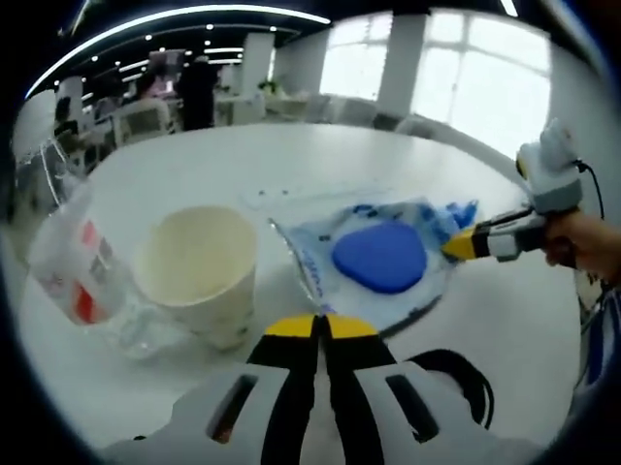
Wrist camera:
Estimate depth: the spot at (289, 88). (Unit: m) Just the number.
4.598

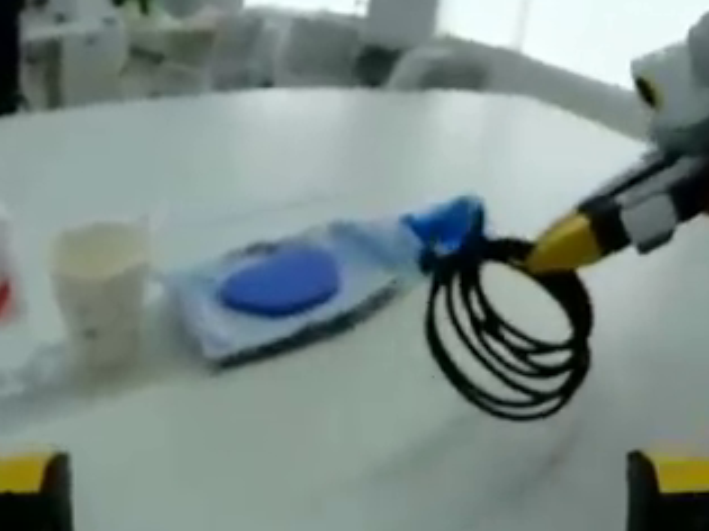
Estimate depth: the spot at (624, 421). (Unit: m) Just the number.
0.316

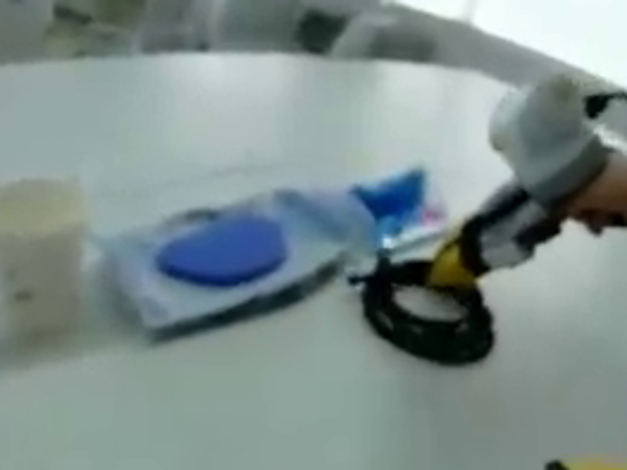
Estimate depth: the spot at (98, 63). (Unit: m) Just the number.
0.895

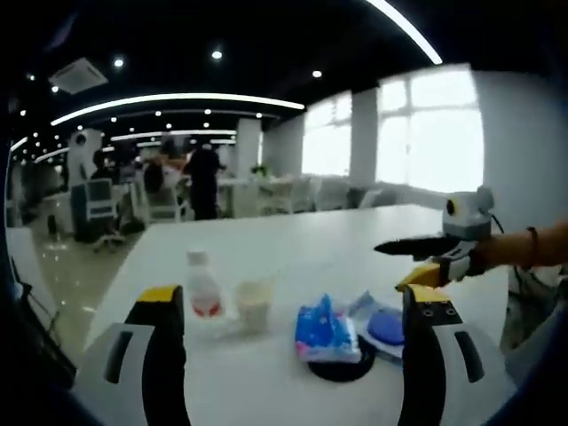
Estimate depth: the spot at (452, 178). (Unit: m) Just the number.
1.679

